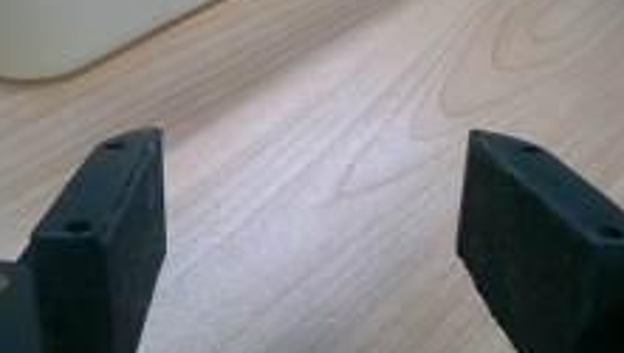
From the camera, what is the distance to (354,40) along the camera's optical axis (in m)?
0.199

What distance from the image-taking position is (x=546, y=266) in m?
0.080

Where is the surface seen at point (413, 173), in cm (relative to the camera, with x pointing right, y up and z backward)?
(2.6, 0.1, -16.6)

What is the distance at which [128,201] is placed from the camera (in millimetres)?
78

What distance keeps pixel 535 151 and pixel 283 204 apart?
0.242ft

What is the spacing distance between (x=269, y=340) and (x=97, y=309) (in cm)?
6.7

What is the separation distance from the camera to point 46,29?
15.5 cm

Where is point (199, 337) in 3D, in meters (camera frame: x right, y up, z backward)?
(-0.024, -0.034, -0.131)

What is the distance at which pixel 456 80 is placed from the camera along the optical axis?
19.1 cm

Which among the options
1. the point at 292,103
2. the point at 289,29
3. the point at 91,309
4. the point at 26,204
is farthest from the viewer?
the point at 289,29

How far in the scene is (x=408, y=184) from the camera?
16.3 cm

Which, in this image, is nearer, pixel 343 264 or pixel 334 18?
pixel 343 264

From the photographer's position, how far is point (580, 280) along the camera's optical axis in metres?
0.073

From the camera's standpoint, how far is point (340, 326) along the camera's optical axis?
136 mm

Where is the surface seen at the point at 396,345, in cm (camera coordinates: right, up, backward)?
(1.8, -3.6, -13.5)

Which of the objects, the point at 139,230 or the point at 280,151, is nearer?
the point at 139,230

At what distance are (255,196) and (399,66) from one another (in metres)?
0.069

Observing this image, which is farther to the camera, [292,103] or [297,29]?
[297,29]

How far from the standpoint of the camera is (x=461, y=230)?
10.5 centimetres

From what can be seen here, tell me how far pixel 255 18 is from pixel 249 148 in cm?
5.8

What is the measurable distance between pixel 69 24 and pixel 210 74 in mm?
43

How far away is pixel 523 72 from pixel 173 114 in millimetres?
109

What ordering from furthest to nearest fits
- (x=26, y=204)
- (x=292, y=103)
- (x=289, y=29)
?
(x=289, y=29) > (x=292, y=103) > (x=26, y=204)
